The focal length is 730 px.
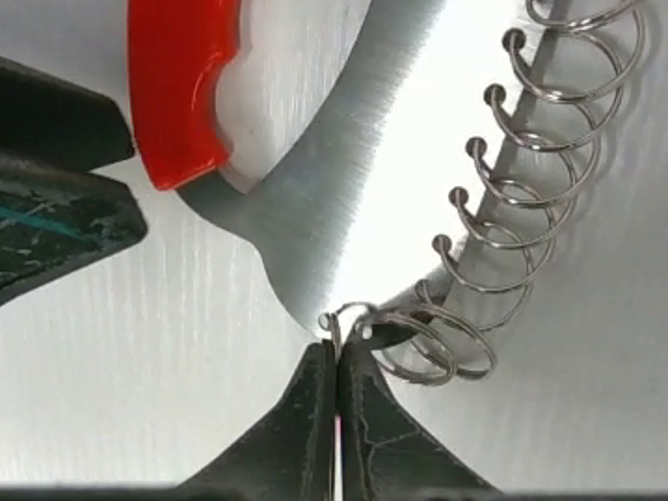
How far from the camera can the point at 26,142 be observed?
0.517ft

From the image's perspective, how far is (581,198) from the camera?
0.137 meters

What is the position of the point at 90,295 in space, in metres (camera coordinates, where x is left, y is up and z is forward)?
(0.065, -0.012, 0.195)

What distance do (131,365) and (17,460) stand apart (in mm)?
65

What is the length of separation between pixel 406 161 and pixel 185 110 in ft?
0.167

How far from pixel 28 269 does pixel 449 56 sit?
3.54 inches

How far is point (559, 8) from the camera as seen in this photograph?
13.0 cm

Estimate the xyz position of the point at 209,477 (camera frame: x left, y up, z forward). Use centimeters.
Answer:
(1.4, -2.6, 8.2)

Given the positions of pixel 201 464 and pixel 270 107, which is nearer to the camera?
pixel 270 107

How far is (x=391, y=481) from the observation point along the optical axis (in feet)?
0.259

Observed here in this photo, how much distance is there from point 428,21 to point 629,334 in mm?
72

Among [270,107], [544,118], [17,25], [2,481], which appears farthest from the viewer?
[2,481]

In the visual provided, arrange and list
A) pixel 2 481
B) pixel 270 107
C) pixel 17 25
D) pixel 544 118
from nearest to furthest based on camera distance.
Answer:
pixel 544 118
pixel 270 107
pixel 17 25
pixel 2 481

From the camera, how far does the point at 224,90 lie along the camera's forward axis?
0.534 ft

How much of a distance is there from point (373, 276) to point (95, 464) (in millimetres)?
111

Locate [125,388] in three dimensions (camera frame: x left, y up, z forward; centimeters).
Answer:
(5.7, -3.8, 20.0)

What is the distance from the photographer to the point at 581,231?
13.9 centimetres

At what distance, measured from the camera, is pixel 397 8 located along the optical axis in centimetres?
14.2

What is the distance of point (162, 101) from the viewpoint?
0.163m

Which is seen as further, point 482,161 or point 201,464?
point 201,464

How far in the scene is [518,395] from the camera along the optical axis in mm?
153

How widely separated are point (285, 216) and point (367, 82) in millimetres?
36
